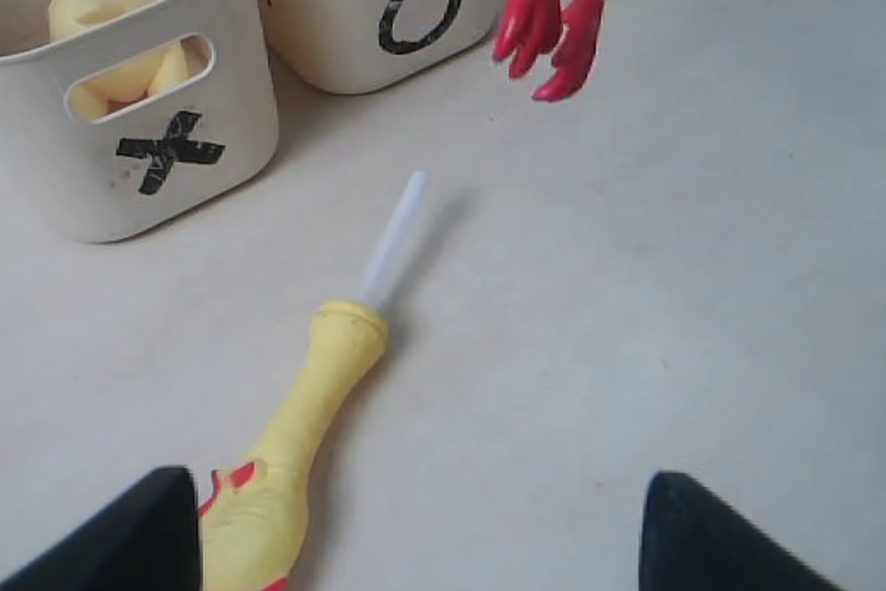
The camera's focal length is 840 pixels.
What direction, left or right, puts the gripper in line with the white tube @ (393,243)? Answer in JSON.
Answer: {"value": "left"}
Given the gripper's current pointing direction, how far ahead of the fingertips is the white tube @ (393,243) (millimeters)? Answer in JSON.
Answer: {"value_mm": 377}
